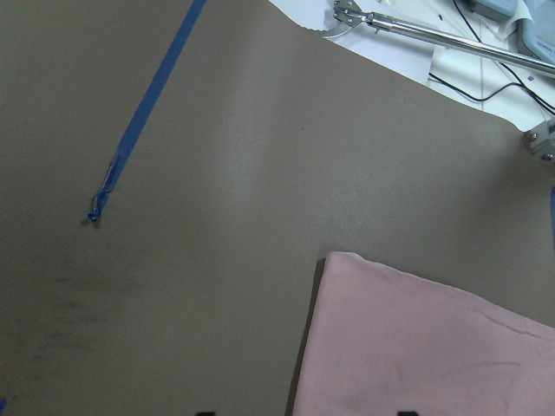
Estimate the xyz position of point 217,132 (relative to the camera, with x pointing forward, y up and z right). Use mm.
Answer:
(316, 61, -47)

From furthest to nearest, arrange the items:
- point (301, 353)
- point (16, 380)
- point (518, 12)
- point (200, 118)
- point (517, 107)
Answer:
point (518, 12)
point (517, 107)
point (200, 118)
point (301, 353)
point (16, 380)

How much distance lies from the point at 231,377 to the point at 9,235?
0.159m

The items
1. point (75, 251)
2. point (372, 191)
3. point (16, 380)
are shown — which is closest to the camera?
point (16, 380)

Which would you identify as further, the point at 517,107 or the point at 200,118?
the point at 517,107

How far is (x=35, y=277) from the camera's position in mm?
235

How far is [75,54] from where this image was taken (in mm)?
301

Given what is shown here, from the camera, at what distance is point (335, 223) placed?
0.319m

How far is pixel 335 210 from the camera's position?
1.062ft

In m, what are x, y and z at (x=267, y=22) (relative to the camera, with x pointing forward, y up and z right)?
(0.381, 0.178, -0.010)

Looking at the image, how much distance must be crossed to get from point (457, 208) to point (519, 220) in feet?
0.238

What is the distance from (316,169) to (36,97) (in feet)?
0.693

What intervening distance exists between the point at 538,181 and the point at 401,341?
255 mm

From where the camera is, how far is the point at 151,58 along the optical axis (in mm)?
322

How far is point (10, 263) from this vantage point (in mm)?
234

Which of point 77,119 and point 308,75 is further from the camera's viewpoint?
point 308,75

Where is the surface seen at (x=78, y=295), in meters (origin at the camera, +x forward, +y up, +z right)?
(0.239, -0.051, -0.118)

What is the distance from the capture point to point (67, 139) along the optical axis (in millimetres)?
274

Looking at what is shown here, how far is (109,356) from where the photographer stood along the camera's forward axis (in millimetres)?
232

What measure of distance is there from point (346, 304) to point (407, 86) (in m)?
0.242

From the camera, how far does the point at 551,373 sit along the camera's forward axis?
0.330m

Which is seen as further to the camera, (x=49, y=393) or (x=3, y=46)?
(x=3, y=46)

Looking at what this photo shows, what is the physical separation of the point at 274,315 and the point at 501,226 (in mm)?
243
